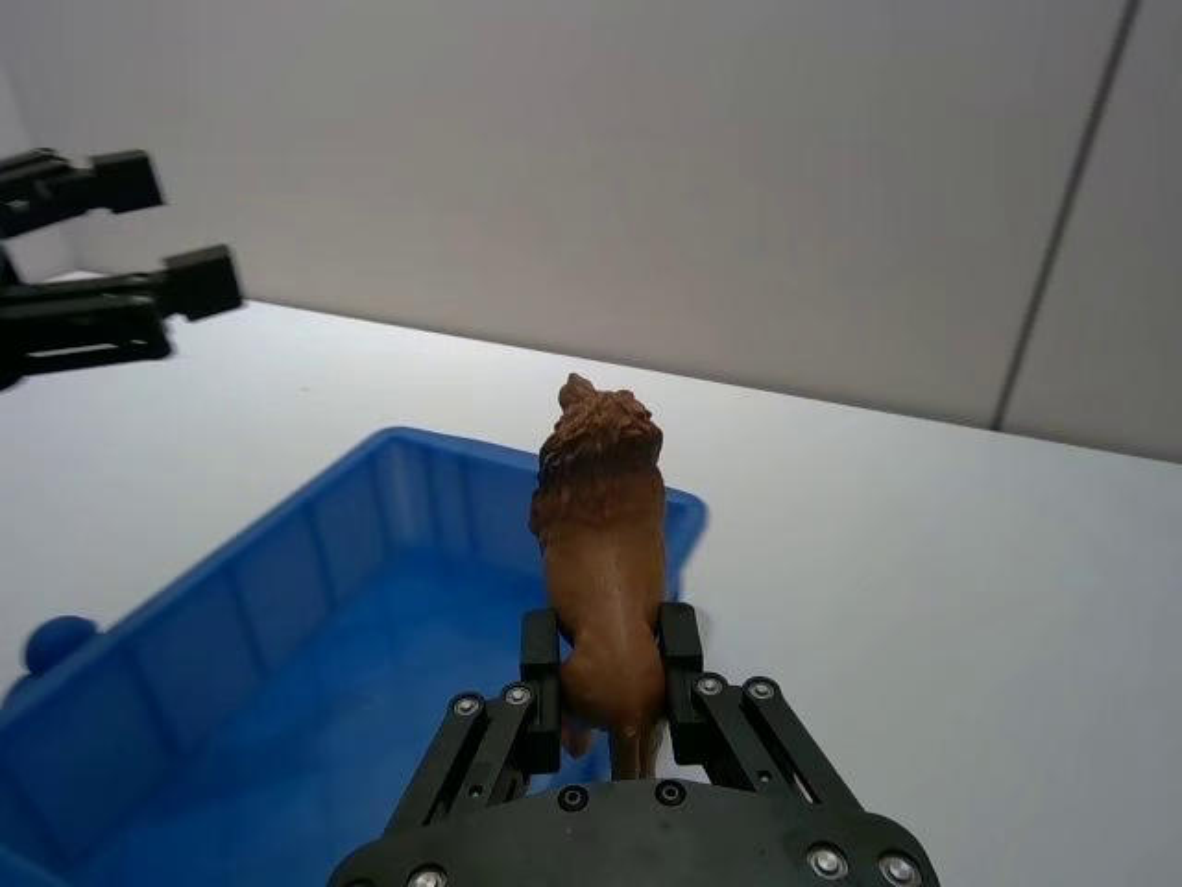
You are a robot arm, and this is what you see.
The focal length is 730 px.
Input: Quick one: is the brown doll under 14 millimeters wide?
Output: No
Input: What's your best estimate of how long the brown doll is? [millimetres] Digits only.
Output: 75
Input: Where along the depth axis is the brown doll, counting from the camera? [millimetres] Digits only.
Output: 163
